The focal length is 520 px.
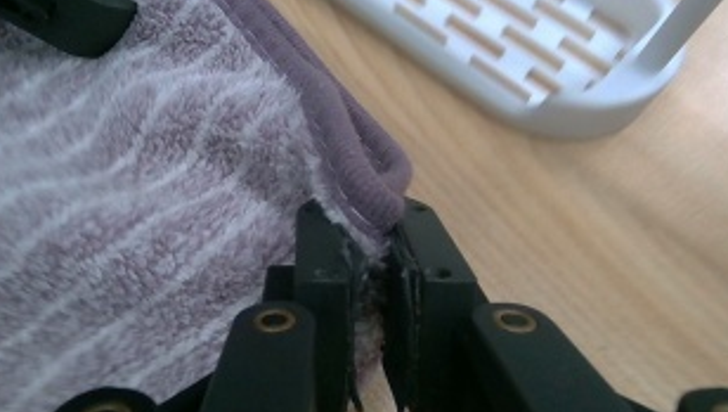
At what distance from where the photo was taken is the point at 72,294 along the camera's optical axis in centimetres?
9.5

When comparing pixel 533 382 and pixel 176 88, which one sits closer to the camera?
pixel 533 382

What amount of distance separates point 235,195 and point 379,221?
3.6 centimetres

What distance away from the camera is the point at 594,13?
174 mm

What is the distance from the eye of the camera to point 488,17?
17.0 centimetres

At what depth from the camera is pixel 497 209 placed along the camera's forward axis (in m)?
0.143

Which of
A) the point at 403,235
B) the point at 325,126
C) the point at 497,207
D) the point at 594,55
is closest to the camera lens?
the point at 403,235

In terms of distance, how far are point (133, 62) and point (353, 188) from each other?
0.070 m

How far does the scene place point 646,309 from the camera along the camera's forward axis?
0.133 meters

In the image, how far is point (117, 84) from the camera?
124mm

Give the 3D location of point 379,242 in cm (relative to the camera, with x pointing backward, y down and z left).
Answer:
(-9.6, 0.7, -0.3)

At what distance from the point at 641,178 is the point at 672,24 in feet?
0.135

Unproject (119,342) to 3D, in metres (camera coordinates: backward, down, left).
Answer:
(-0.093, 0.026, 0.046)

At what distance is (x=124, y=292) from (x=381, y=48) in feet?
0.357

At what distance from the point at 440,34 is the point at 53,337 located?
136mm

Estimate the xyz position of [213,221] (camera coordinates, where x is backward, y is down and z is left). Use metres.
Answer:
(-0.108, 0.003, 0.032)

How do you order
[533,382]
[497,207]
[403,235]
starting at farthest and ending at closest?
[497,207]
[403,235]
[533,382]

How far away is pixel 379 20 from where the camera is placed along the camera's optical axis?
0.169m

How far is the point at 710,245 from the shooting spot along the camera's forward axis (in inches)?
5.60

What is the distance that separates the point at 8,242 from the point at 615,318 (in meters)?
0.139

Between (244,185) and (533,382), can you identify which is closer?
(533,382)

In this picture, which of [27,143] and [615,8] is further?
[615,8]

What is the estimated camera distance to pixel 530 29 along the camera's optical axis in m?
0.169
